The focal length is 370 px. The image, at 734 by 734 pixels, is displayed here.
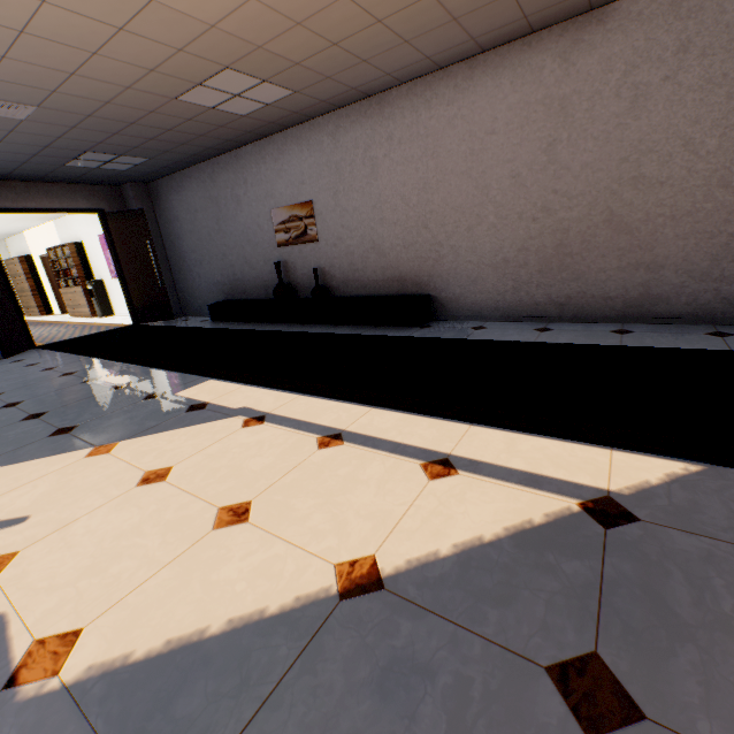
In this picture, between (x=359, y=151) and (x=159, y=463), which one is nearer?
(x=159, y=463)

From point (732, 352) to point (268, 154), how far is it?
6.52m

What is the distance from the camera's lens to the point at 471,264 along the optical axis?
16.0 ft

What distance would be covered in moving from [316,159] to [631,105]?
157 inches

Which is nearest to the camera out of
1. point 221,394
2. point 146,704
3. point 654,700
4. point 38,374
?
point 654,700

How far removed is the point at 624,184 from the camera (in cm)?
376

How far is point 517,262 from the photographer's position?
4554 millimetres

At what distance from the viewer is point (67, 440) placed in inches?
113

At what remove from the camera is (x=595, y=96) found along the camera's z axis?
3.67m

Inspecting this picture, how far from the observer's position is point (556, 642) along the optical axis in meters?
1.08

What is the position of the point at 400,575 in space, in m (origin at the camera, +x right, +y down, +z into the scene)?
(0.13, 0.77, 1.36)

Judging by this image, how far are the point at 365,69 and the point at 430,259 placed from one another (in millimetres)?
2283

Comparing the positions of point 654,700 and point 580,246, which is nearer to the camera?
point 654,700

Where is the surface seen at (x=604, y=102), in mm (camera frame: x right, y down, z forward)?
(2355, -2614, 3646)

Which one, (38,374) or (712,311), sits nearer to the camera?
(712,311)

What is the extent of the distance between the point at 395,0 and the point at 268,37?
45.0 inches

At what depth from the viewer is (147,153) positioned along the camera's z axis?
612 cm

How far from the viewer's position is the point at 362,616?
1.23m

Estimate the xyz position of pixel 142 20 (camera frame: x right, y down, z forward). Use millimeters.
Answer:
(-1741, -2686, 2853)

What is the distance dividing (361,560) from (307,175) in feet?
19.3

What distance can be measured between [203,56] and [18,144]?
3596 millimetres

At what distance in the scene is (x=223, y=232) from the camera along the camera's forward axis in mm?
7362

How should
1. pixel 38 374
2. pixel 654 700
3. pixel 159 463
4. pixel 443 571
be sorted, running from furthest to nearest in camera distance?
pixel 38 374, pixel 159 463, pixel 443 571, pixel 654 700
